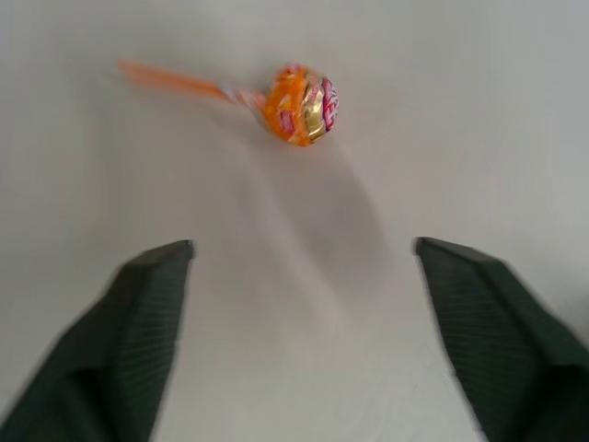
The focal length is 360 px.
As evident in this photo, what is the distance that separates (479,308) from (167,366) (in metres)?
0.065

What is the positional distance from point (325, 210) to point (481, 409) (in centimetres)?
7.5

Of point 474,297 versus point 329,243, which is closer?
point 474,297

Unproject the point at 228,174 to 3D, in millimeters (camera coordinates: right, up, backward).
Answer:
(-22, 15, -129)

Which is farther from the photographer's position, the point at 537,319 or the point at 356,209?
the point at 356,209

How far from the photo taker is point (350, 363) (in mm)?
109

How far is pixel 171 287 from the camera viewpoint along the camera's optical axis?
82mm

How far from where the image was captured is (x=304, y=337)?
0.113 m

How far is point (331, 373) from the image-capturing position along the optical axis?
10.9cm

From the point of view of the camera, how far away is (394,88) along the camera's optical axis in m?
0.134

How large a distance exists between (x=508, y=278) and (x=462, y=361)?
0.021m

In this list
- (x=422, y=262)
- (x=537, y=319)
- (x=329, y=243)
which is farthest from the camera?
(x=329, y=243)

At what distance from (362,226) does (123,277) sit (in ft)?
0.261

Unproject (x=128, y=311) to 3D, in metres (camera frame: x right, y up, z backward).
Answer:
(-0.028, -0.016, -0.063)

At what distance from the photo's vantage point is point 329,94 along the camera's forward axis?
13.1 centimetres

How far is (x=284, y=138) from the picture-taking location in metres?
0.133

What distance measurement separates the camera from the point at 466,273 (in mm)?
76

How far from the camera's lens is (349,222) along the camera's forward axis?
12.6 cm

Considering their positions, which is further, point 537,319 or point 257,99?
point 257,99

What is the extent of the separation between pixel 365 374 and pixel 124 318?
2.96 inches

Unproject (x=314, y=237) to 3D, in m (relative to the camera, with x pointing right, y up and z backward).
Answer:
(0.008, -0.007, -0.125)

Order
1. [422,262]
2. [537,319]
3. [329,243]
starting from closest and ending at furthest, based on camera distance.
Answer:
[537,319], [422,262], [329,243]
